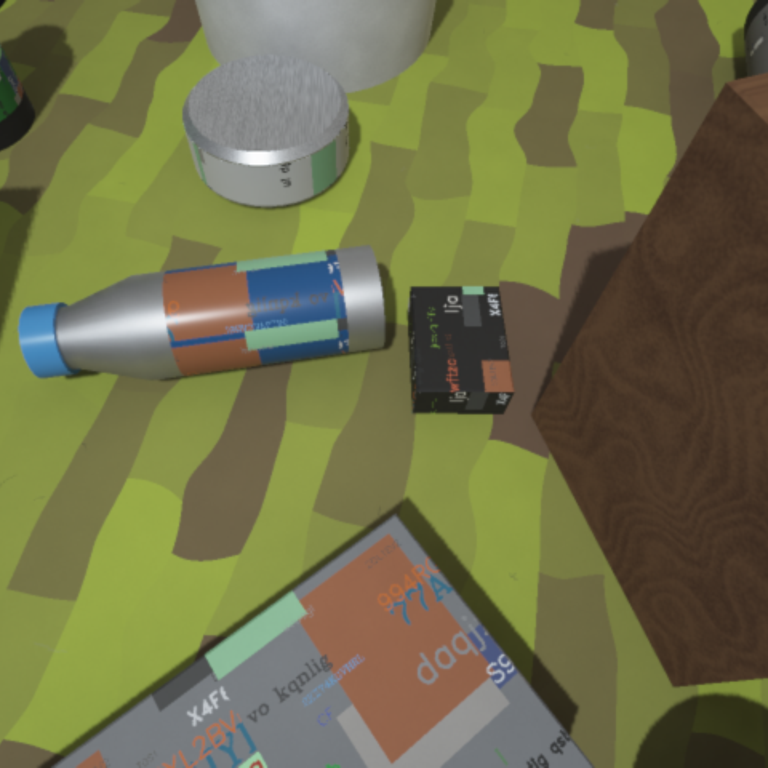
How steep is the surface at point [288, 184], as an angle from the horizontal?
90°.

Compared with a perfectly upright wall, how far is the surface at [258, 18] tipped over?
3°.

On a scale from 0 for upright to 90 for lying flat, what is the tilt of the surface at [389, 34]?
3°.

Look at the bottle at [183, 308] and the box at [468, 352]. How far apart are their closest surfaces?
1.2 centimeters.

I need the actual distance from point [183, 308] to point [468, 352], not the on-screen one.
11.5 centimeters.

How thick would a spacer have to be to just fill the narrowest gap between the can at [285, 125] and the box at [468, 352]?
8.5 centimeters.

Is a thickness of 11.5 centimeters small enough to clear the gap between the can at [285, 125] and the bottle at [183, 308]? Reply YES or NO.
NO.

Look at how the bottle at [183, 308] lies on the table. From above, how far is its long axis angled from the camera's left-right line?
11°.

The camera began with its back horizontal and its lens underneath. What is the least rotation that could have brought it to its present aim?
29°.

